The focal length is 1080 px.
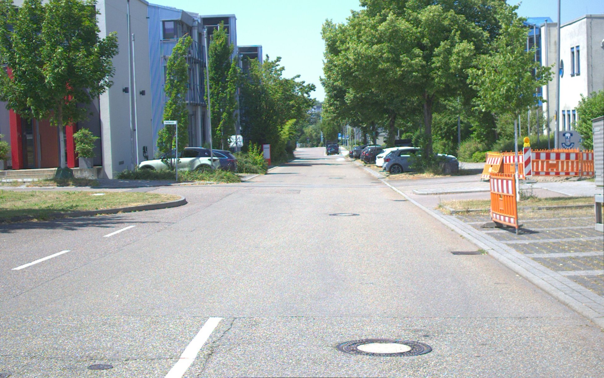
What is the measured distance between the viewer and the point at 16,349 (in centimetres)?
876

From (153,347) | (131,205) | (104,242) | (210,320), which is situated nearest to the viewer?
(153,347)

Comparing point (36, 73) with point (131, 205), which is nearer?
point (131, 205)

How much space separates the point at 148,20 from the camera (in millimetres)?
60107

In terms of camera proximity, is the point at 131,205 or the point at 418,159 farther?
the point at 418,159

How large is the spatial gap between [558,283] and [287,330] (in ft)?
14.9

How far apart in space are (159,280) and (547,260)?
5.72m

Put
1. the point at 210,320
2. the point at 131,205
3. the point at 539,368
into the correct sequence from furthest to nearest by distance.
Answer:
the point at 131,205 → the point at 210,320 → the point at 539,368

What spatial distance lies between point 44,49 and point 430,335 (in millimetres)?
39332

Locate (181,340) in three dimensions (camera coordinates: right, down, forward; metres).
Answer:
(-1.01, 1.31, 9.22)

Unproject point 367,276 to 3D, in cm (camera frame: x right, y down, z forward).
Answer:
(88, 118, 1406)

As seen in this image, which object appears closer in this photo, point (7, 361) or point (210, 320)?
point (7, 361)

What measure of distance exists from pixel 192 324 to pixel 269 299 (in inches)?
72.9

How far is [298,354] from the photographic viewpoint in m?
8.57

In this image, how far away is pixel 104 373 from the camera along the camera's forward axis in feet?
26.1

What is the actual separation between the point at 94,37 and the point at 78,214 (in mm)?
22425

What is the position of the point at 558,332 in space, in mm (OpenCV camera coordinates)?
(2332, 1321, 9740)

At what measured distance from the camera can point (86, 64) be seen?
45.2 meters

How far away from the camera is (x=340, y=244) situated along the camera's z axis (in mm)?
18660

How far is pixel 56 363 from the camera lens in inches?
324

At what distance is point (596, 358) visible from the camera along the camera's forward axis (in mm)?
8549

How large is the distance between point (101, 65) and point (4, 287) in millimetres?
33968

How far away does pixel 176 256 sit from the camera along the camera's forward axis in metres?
16.8
